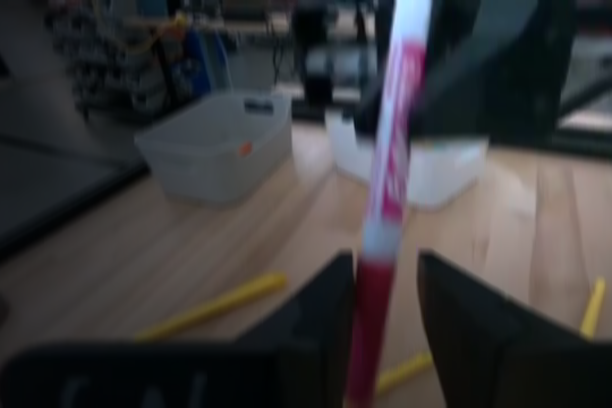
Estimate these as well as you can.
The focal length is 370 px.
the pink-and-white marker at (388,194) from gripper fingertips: 2.5 cm
